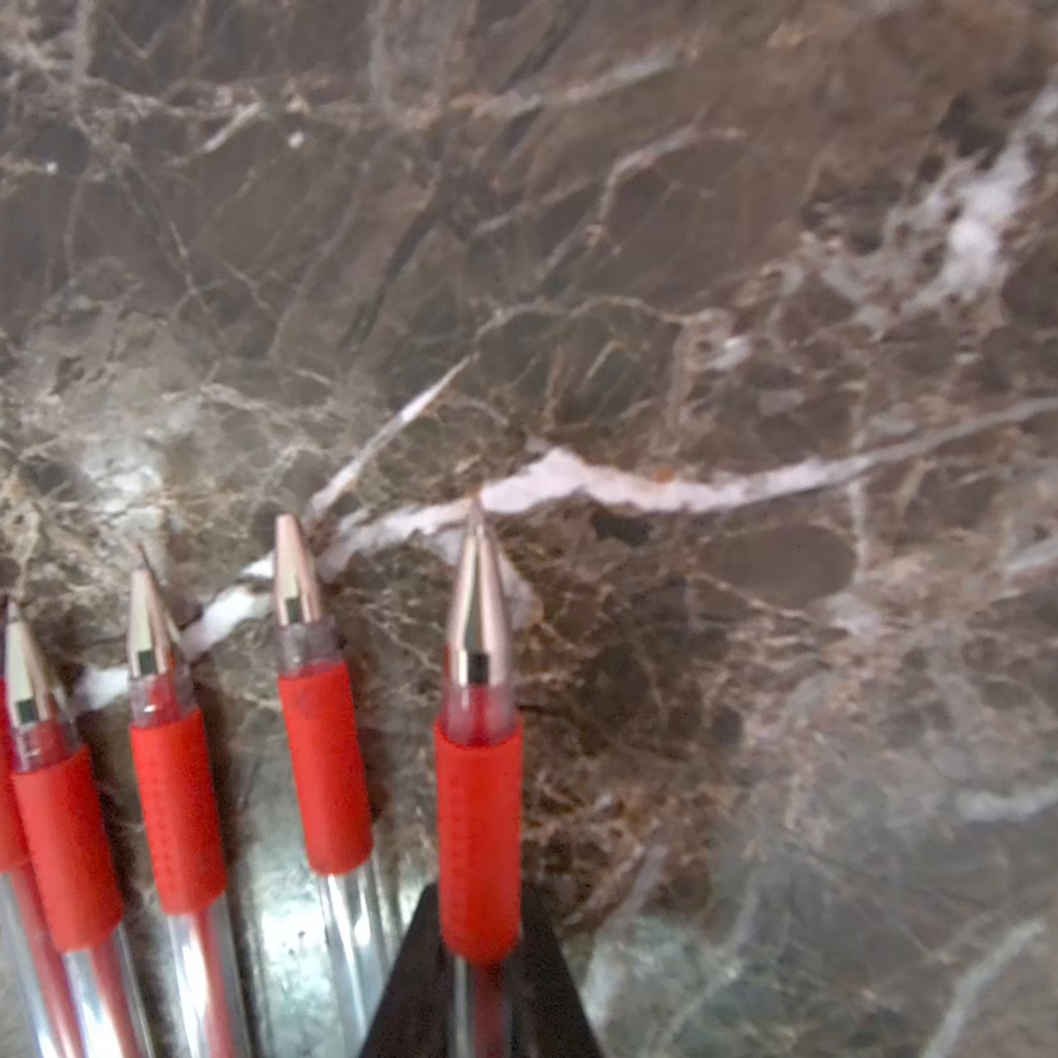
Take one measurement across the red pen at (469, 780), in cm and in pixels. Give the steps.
Physical span ~ 1.0 cm
Edges: (436, 782), (521, 779)
Span in the image = sqrt((521 - 436)**2 + (782 - 779)**2) = 85 px
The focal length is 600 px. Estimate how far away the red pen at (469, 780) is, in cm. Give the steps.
Distance = focal length * physical span / span in the image = 600 * 1.0 / 85 = 7.1 cm
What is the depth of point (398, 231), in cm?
8.9
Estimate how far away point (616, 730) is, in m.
0.093
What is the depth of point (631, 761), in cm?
9.3
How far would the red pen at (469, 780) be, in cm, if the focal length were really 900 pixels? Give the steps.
Distance = focal length * physical span / span in the image = 900 * 1.0 / 85 = 10.6 cm
